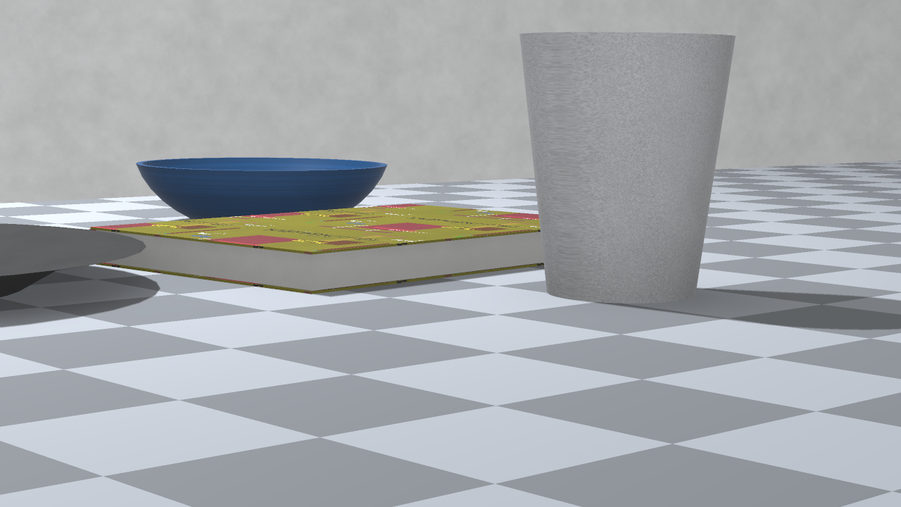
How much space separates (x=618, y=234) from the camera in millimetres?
607

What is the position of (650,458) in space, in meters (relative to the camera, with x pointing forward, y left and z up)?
(0.362, -0.044, -0.045)

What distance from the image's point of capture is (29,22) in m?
3.31

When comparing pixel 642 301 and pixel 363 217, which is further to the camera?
pixel 363 217

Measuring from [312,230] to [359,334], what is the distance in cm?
18.8

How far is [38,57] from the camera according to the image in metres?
3.32

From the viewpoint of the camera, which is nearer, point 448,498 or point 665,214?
point 448,498

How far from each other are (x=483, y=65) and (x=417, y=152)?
0.24m

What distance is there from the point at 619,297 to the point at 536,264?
4.77 inches

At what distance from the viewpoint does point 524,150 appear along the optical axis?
368.5 centimetres

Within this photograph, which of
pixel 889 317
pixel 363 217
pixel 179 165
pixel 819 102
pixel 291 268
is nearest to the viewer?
pixel 889 317

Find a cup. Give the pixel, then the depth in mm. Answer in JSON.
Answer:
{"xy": [624, 158], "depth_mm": 600}

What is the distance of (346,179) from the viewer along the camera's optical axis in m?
0.87

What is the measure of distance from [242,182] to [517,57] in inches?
112.09

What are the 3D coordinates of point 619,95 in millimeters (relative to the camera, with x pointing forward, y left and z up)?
(596, -61, 57)

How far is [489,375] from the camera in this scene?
0.46 metres

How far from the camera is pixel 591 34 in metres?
0.59

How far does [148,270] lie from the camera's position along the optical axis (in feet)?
2.27
